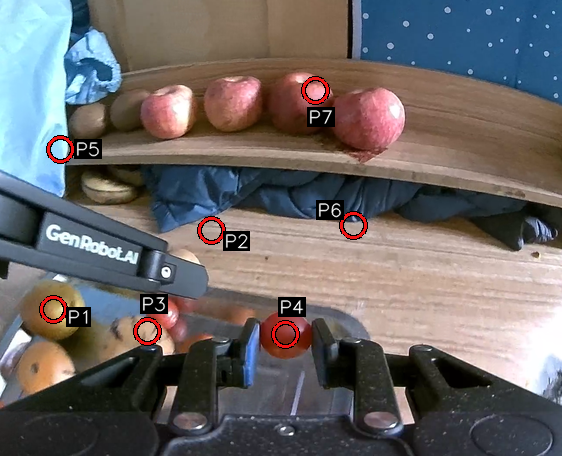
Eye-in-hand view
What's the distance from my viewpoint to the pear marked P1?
About 19.7 centimeters
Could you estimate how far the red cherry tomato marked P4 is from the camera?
About 13.2 centimeters
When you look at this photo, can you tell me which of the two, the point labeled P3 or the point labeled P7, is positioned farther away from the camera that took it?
The point labeled P7
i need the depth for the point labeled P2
About 32.1 centimeters
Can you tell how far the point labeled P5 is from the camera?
About 33.9 centimeters
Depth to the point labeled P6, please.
About 31.6 centimeters
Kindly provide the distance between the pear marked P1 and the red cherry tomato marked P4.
About 18.8 centimeters
